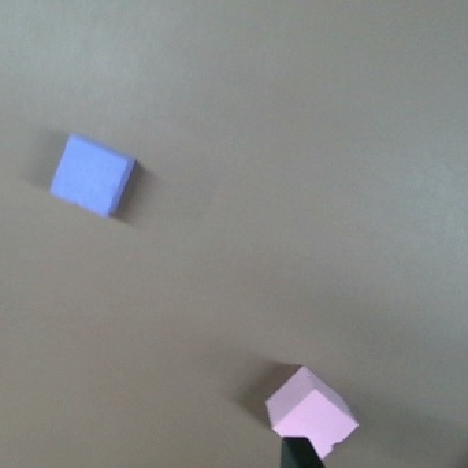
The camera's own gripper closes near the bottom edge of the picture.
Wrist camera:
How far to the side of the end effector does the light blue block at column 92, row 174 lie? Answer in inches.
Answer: Around 2.1 inches to the left.
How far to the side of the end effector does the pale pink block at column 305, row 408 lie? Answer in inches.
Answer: Around 6.1 inches to the right.
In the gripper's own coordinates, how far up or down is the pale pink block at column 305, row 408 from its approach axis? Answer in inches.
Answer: Move 4.5 inches down.
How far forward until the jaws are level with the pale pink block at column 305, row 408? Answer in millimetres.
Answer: Roughly 353 millimetres.
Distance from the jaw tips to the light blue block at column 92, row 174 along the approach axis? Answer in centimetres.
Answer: Approx. 34.7 centimetres.
